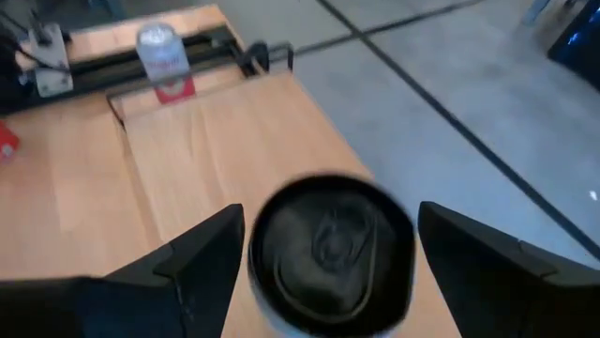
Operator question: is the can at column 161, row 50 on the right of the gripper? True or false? false
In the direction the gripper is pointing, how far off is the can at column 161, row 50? 37.0 centimeters
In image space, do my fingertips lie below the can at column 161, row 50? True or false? true
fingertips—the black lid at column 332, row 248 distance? 1.6 centimeters
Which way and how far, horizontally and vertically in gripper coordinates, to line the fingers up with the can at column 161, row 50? left by 20.9 centimeters / up by 6.3 centimeters
